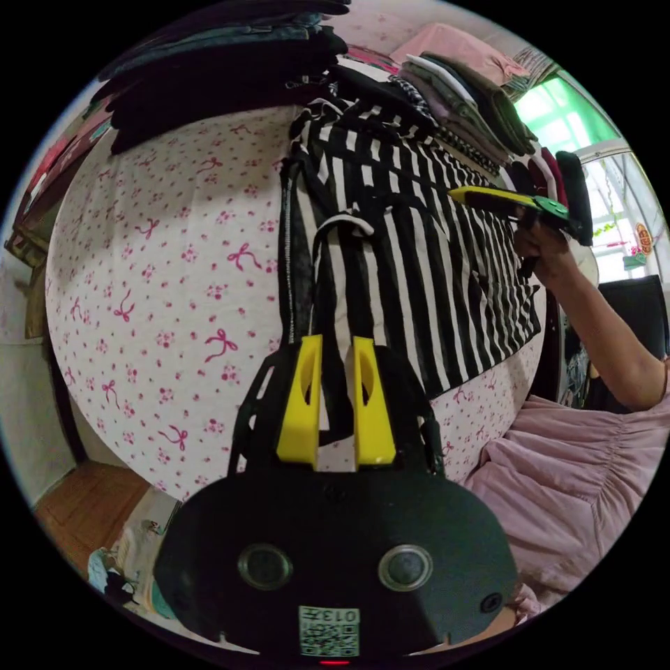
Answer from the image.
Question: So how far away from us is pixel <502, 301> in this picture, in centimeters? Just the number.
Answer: 29.3

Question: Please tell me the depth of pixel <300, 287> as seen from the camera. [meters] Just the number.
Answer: 0.185

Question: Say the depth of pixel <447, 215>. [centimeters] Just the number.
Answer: 25.3

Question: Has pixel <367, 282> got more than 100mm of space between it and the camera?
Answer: yes

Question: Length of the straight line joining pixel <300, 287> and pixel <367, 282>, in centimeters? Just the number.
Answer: 7.2

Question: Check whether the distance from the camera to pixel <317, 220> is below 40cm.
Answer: yes

